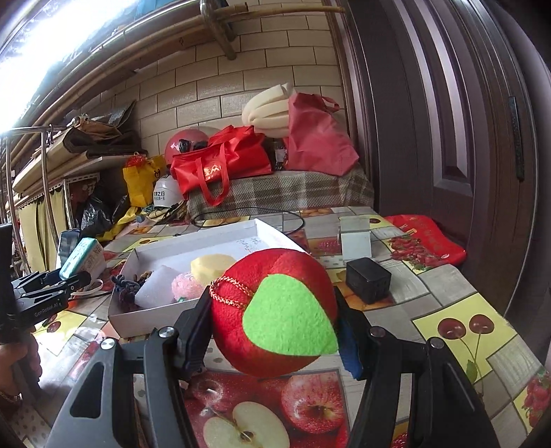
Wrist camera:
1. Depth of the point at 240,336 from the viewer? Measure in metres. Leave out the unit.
0.078
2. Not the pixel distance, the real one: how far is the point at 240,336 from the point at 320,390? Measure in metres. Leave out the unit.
0.129
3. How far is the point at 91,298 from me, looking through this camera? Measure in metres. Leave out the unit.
0.285
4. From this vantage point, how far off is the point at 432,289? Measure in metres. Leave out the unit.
0.238
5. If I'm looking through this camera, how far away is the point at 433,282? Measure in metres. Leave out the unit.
0.249
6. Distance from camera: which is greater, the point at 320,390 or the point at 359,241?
point at 359,241
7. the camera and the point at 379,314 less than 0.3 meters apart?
yes
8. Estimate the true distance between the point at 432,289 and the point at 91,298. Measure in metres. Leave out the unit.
0.583
